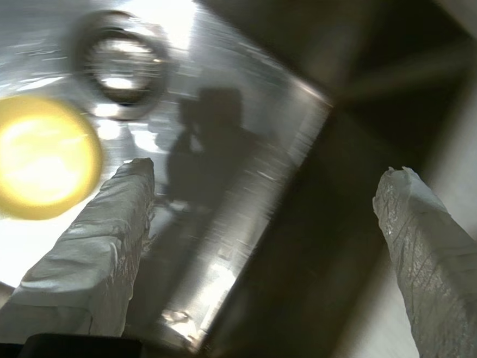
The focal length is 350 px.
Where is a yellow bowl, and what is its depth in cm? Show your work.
Pixel: (31, 157)
Edges: (33, 95), (33, 220)
Span in pixels = 220 − 95 = 125 px
True span ≈ 13.3 cm
Depth = focal length × true span / span in pixels = 350 × 13.3 / 125 = 37.2 cm
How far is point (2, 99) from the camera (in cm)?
36.2
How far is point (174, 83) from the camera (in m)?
0.411
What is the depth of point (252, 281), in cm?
41.2
